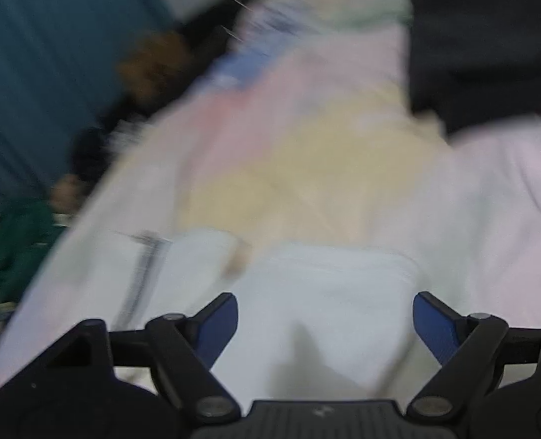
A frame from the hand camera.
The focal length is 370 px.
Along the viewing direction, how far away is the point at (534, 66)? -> Roughly 22.5 centimetres.
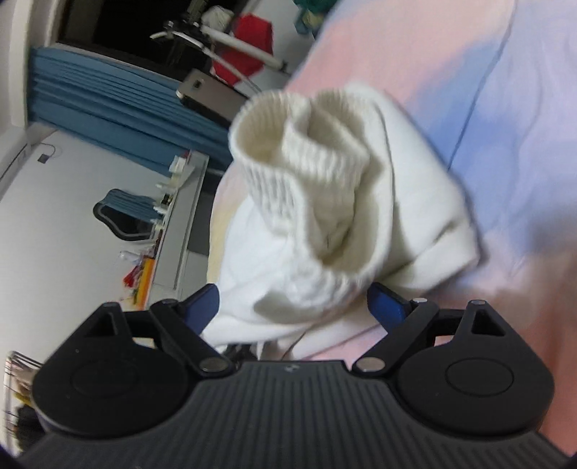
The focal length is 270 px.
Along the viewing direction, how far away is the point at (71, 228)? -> Roughly 137.2 centimetres.
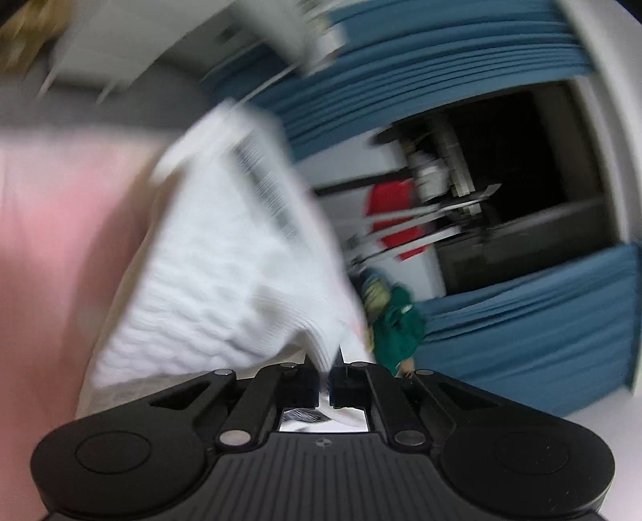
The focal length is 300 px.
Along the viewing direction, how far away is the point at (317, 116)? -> Roughly 150.8 centimetres.
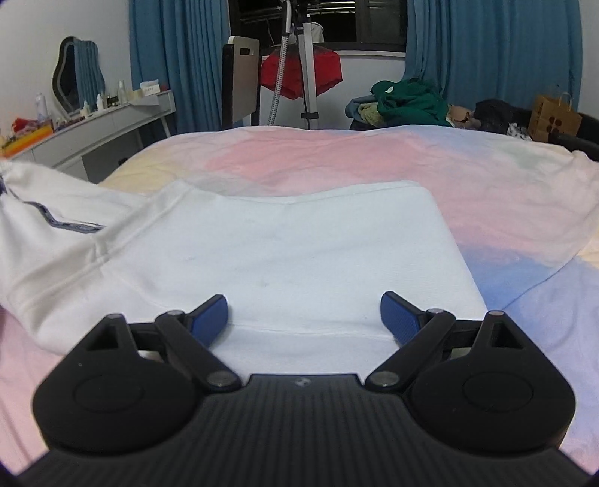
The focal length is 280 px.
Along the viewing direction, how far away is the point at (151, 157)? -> Roughly 48.3 centimetres.
